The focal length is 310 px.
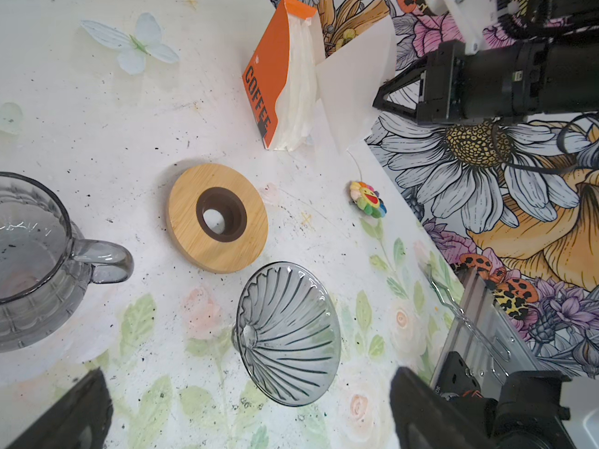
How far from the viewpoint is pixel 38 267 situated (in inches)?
9.19

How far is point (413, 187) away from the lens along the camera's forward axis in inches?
27.55

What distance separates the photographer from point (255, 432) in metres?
0.307

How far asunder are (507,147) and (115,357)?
64.4 centimetres

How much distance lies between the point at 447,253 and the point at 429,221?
7.5 cm

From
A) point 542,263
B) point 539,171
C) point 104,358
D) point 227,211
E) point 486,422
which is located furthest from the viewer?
point 542,263

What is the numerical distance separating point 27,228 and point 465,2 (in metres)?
0.434

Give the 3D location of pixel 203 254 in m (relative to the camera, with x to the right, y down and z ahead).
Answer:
(-0.099, 0.028, 0.306)

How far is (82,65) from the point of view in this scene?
31.4cm

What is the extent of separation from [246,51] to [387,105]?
269 millimetres

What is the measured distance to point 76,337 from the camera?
0.777 ft

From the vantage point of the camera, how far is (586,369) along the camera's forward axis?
26.79 inches

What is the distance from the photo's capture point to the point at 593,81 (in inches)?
10.13

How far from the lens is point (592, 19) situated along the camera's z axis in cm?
25.2

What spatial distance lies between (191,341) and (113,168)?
0.185 metres

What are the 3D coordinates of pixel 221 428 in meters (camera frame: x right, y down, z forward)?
(-0.074, 0.177, 0.289)

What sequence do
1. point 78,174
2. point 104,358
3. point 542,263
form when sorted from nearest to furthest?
point 104,358 → point 78,174 → point 542,263

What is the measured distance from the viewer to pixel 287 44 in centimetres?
38.0

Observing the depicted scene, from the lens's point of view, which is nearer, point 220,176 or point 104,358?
point 104,358

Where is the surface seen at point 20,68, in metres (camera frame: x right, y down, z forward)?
(-0.285, -0.149, 0.271)

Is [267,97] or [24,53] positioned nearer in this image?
[24,53]

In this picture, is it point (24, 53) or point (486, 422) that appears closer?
point (24, 53)

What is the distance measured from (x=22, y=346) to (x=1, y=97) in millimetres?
222
